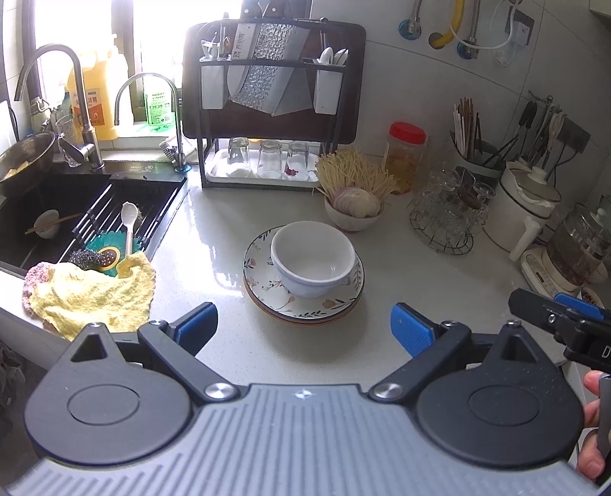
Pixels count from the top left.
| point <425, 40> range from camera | 516 mm. |
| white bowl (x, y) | <312, 258> |
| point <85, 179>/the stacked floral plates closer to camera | The stacked floral plates. |
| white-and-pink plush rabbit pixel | Not in the image. |
